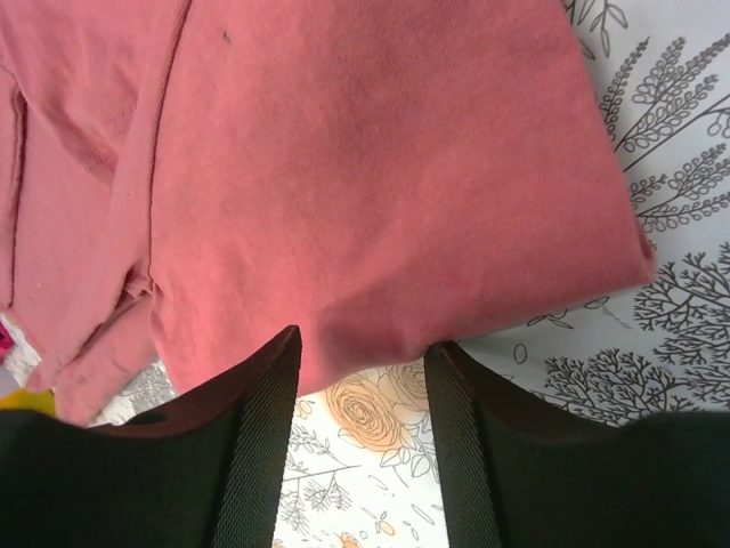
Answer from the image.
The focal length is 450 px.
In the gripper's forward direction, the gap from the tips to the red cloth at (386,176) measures 0.6 inches.
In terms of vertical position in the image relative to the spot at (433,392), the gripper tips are further up.
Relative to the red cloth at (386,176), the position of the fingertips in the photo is lower.
